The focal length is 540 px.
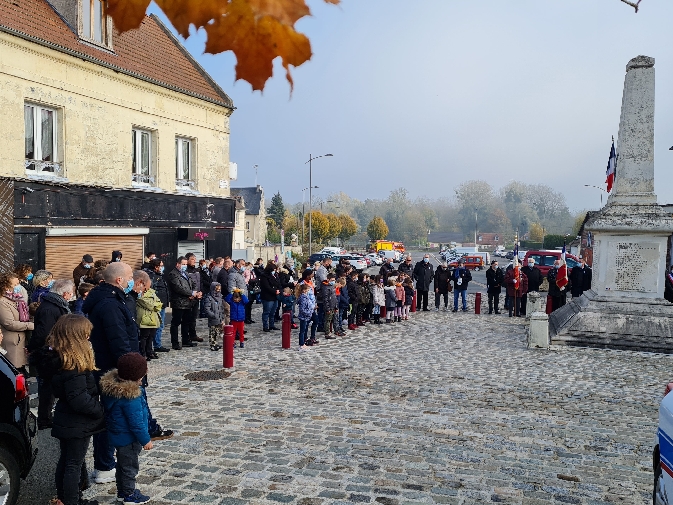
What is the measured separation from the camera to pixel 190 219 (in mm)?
19200

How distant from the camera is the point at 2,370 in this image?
4340mm

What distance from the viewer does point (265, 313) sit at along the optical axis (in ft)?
48.1

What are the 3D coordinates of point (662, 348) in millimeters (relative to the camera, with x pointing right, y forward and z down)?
(7421, 12312, 2192)

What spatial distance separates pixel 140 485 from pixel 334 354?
675 centimetres

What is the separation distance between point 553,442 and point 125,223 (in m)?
14.0

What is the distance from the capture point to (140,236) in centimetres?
1742

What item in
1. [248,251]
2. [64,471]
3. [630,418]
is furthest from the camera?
[248,251]

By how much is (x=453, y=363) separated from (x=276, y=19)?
10.3 metres

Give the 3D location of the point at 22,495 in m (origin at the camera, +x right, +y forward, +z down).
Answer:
(-2.89, 4.94, 2.23)

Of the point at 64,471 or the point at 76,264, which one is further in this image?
the point at 76,264

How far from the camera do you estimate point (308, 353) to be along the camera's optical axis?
1157cm

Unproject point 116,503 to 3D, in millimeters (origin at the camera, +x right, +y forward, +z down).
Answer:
(-1920, 4678, 2190)

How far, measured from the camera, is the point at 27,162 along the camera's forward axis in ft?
45.5

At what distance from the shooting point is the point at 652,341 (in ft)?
40.9

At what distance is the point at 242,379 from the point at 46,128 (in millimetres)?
9687

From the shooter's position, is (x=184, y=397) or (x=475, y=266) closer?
(x=184, y=397)

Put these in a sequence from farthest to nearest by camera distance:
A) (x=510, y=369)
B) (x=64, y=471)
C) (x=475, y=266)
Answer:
(x=475, y=266) > (x=510, y=369) > (x=64, y=471)

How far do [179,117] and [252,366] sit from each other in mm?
11323

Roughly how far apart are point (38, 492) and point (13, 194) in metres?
10.4

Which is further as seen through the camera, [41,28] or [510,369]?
[41,28]

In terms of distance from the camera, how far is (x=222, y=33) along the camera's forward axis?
148 centimetres

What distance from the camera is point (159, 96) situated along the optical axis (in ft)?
58.1
